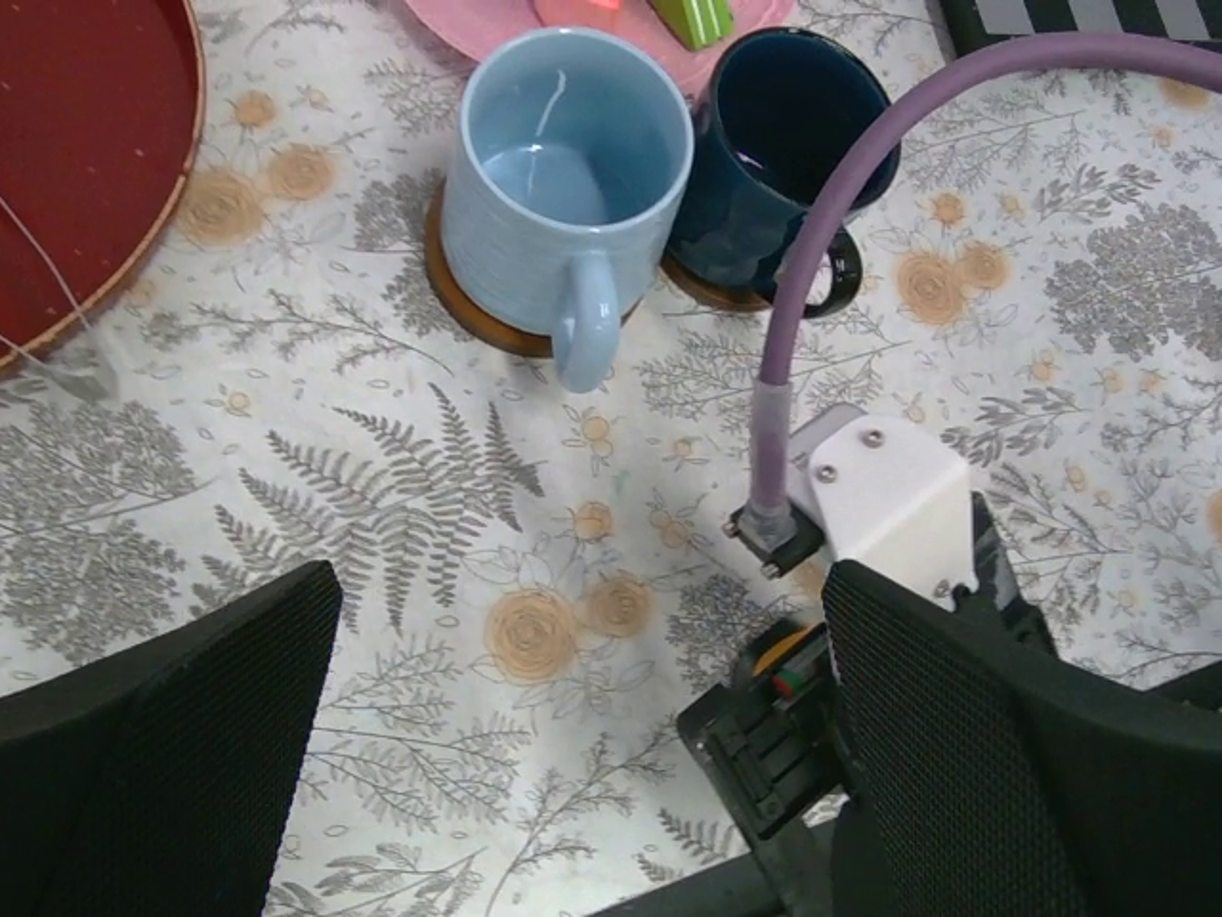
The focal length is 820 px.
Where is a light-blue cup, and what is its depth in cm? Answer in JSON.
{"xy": [573, 153], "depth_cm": 39.1}
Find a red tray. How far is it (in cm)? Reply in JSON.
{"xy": [67, 81], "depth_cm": 36.4}
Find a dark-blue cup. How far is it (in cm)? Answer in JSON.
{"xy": [793, 100], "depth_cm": 38.1}
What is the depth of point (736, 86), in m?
0.368
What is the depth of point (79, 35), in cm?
37.1
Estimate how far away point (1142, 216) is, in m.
0.506
